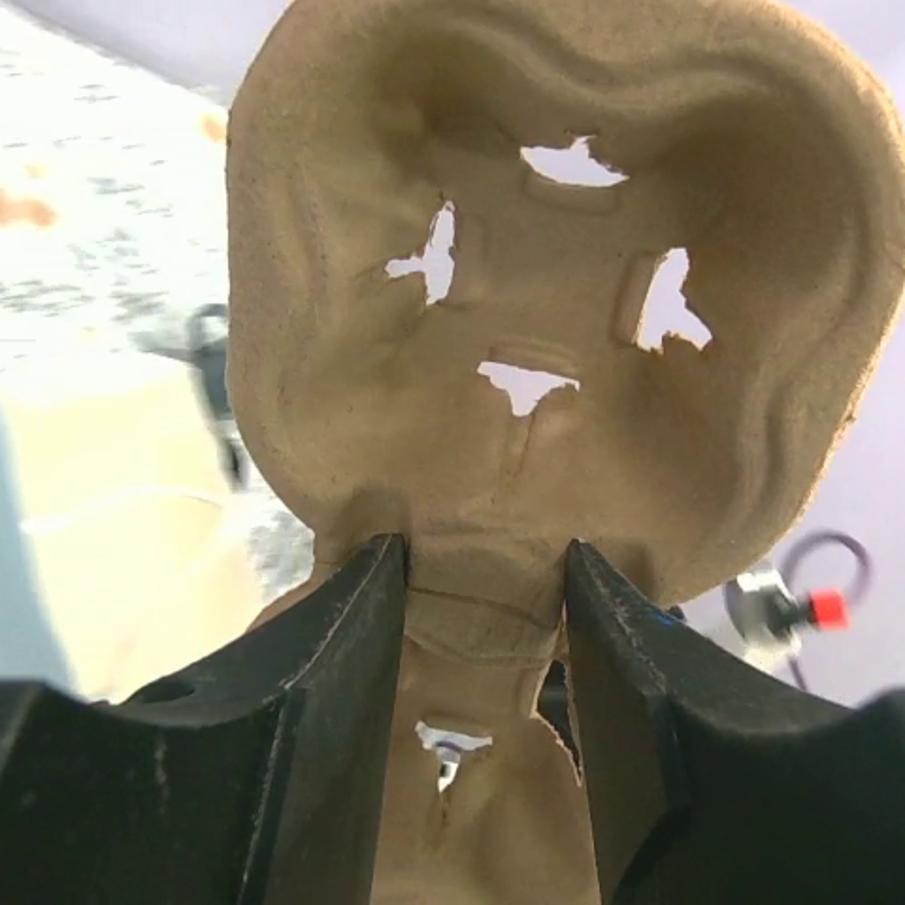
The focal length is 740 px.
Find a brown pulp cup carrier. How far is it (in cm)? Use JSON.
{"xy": [756, 142], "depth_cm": 11.3}
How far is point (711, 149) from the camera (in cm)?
12.0
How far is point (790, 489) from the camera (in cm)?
12.6
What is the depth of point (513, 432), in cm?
15.5
